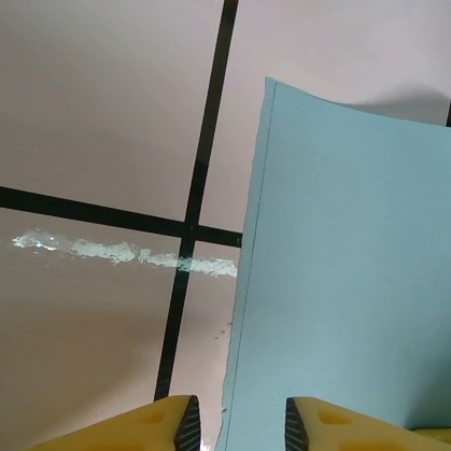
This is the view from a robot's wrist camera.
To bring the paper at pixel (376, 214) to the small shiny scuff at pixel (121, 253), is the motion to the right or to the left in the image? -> left
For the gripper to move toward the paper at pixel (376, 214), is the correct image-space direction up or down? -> up
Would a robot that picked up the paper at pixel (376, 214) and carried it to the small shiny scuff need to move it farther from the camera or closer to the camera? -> closer
